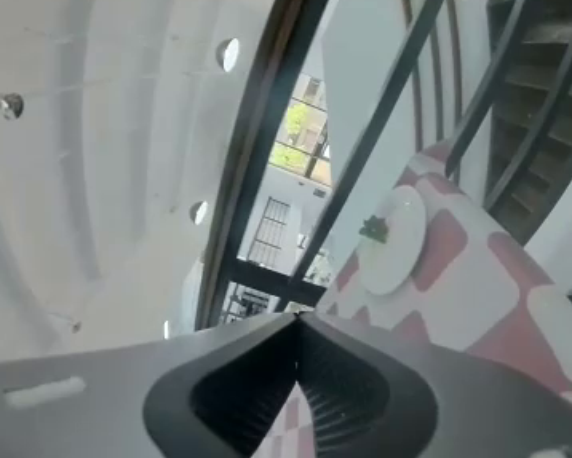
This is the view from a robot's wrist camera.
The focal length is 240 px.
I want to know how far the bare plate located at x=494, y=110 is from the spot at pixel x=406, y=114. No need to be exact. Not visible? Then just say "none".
none
